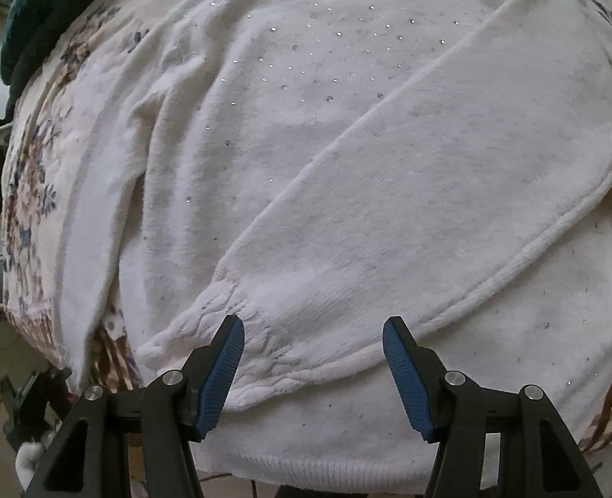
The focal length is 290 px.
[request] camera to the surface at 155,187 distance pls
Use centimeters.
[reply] roughly 17.7cm
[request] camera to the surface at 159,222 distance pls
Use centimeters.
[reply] roughly 17.2cm
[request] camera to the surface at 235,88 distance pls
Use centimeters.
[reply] roughly 15.8cm
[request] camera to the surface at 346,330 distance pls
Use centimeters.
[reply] roughly 14.3cm
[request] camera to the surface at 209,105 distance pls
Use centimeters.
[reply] roughly 16.3cm
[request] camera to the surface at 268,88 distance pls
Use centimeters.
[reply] roughly 15.5cm
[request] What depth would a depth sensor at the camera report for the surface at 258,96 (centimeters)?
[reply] roughly 15.7cm
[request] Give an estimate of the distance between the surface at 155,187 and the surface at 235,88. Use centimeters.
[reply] roughly 8.7cm
